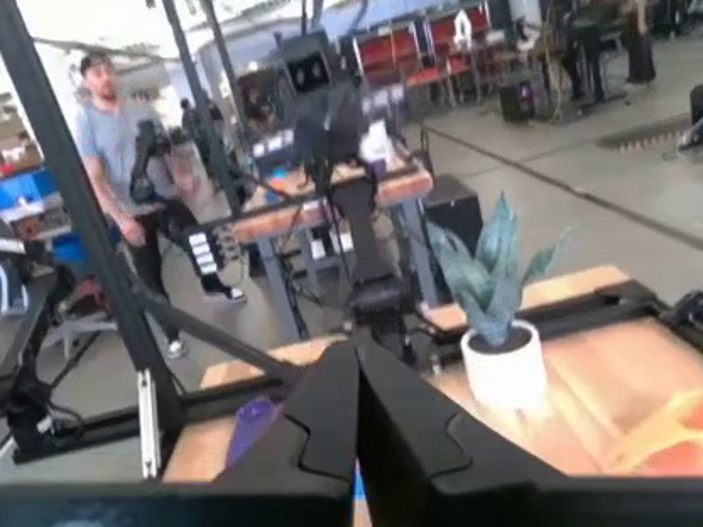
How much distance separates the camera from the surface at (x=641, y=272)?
2.68 m
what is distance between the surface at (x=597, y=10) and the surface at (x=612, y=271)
5.28 m
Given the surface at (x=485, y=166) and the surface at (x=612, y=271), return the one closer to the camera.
the surface at (x=612, y=271)
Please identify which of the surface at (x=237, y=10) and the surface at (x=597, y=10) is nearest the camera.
the surface at (x=237, y=10)
